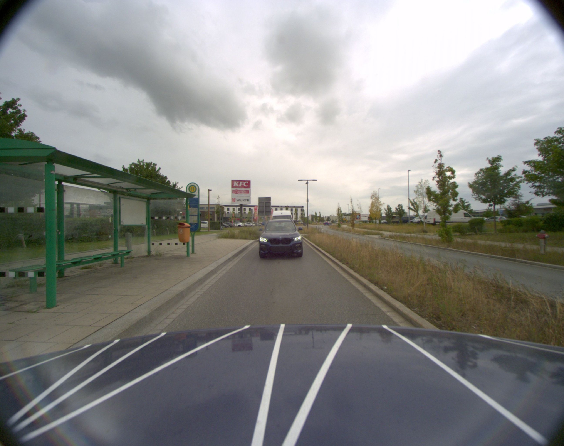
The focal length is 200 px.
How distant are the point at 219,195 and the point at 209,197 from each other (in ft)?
30.5

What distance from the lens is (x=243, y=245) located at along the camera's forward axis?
501 inches

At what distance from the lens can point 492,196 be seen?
631 inches

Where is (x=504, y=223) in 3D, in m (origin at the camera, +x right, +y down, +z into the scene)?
(20.23, -0.18, 18.14)

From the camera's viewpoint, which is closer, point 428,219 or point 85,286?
point 85,286

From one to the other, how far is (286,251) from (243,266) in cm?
176

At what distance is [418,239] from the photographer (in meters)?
16.6

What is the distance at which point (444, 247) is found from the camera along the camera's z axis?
1143cm

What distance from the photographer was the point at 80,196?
5005 mm

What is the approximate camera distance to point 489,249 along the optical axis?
9.89 meters

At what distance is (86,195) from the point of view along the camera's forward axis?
518cm

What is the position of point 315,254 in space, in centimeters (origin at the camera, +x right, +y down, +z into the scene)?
(162, 143, 978)

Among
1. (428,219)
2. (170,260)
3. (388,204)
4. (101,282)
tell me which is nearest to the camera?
(101,282)

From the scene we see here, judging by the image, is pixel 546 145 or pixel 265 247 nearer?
pixel 265 247

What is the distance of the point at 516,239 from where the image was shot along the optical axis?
13814 millimetres

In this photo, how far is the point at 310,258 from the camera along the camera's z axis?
8.63 metres

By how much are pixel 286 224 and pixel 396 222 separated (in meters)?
46.9

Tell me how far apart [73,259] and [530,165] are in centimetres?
2417

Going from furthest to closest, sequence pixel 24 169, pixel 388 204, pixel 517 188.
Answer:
1. pixel 388 204
2. pixel 517 188
3. pixel 24 169

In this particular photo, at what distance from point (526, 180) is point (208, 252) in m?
20.1

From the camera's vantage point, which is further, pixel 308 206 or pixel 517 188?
pixel 308 206

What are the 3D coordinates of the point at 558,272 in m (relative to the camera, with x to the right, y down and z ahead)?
(9.09, 1.57, 6.55)

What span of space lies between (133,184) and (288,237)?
5.53m
